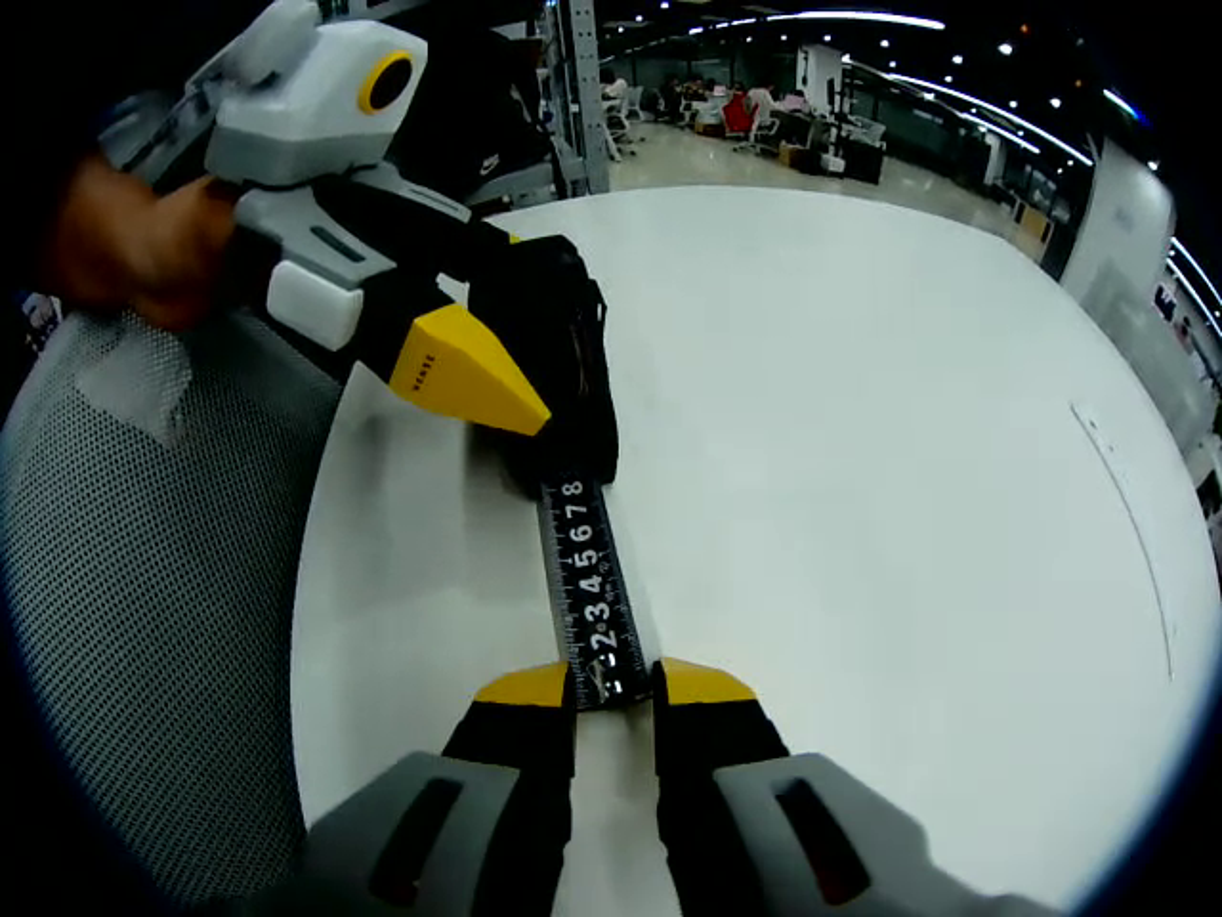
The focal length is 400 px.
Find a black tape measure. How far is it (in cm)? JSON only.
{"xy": [596, 629], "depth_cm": 12.0}
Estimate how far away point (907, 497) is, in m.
0.153
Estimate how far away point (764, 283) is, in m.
0.259
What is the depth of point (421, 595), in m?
0.144
